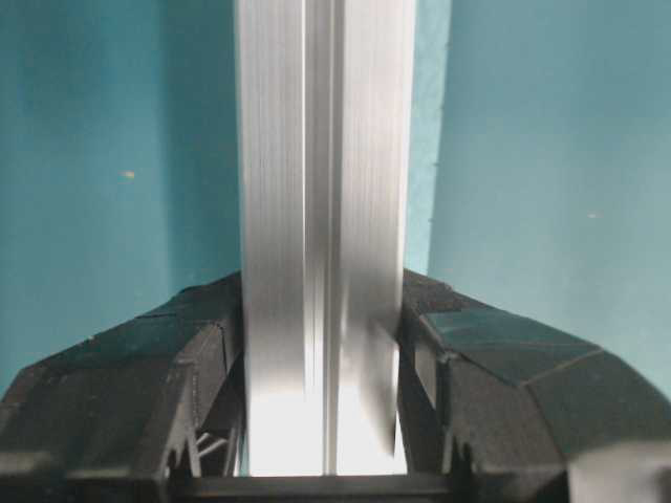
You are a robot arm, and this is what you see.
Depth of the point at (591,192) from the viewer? 22.7 cm
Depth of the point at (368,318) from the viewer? 12.2 cm
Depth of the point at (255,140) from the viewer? 11.5 cm
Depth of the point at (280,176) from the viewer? 11.6 cm
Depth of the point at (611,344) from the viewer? 24.1 cm
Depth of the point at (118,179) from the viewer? 22.1 cm
